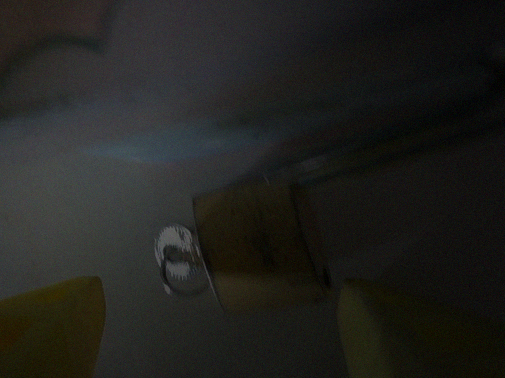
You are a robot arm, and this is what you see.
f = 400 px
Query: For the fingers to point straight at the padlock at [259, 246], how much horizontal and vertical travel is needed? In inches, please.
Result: right: 0.3 inches; up: 0.6 inches
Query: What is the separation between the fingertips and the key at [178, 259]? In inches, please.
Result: about 0.7 inches
